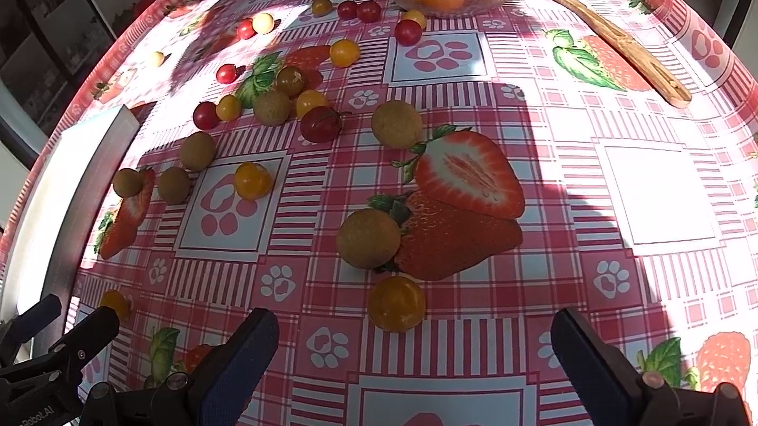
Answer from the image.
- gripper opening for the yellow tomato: 2 centimeters
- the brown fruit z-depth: 13 centimeters
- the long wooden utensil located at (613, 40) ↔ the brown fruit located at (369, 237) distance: 25 centimeters
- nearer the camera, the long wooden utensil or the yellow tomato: the yellow tomato
